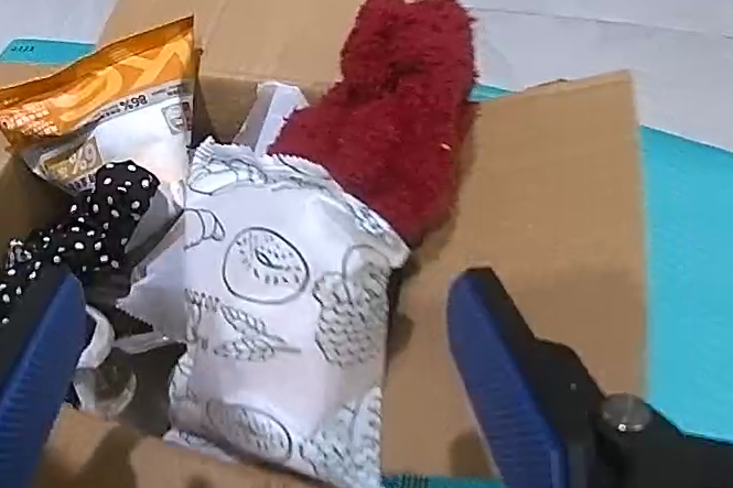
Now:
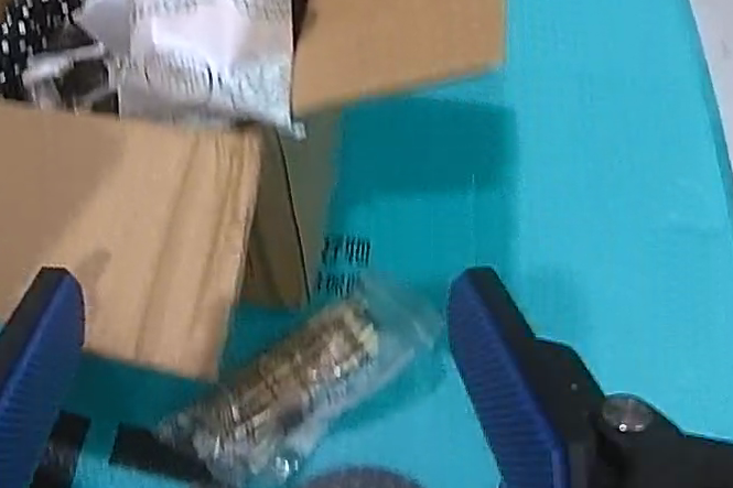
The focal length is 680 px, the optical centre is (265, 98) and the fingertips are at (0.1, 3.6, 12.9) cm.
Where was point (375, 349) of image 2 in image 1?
out of view
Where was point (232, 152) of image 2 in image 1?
out of view
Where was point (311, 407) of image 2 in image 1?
out of view
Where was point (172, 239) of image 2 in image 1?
out of view
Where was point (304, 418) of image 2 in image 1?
out of view
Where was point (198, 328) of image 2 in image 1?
out of view
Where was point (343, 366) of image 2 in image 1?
out of view
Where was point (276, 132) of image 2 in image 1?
out of view
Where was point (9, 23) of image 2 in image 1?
[38, 268]
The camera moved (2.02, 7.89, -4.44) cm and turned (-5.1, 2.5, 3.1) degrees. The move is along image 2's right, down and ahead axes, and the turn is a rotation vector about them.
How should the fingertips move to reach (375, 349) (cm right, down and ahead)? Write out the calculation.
Same point in image 1: out of view, so can't triangulate
Depth ≈ 28.6 cm
Right of the camera ≈ 4.9 cm
Down from the camera ≈ 11.2 cm
Offset = (right, down, depth) − fingertips = (4.9, 11.2, 28.6) − (0.1, 3.6, 12.9) = (4.8, 7.6, 15.7) cm
If I closed now, would that point be between the fingertips? no
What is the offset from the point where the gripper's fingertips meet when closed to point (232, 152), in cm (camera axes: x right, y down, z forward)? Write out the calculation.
Same point in image 1: out of view, so can't triangulate
Depth ≈ 21.3 cm
Right of the camera = (x − centre x) × depth / focal length = (232 − 265) × 21.3 / 680 = -1.0 cm
Down from the camera = (y − centre y) × depth / focal length = (152 − 98) × 21.3 / 680 = 1.7 cm
Offset = (right, down, depth) − fingertips = (-1.0, 1.7, 21.3) − (0.1, 3.6, 12.9) = (-1.1, -1.9, 8.4) cm
If I closed now, would that point be between the fingertips? no
